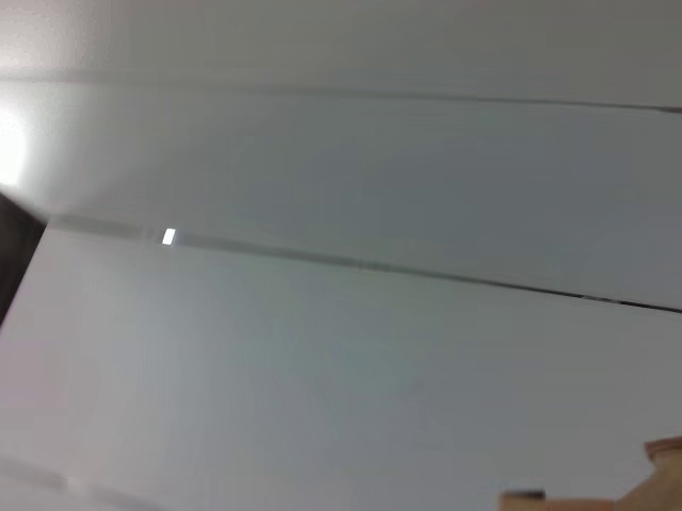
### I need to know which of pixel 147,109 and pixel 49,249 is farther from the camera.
pixel 49,249

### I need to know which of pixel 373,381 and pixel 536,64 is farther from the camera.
pixel 373,381

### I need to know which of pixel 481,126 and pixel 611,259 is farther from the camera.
pixel 611,259

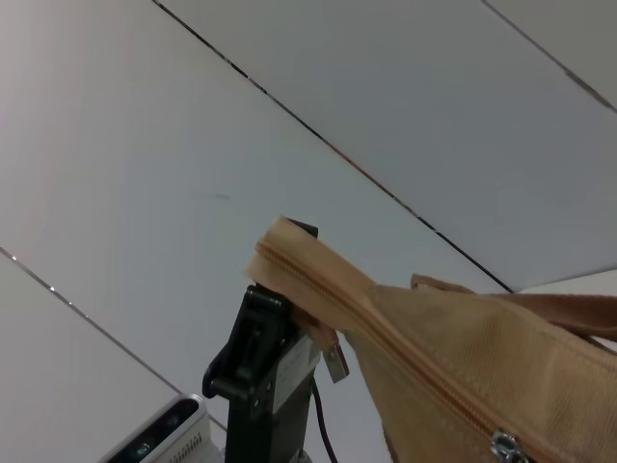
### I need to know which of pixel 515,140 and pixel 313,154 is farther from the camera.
pixel 313,154

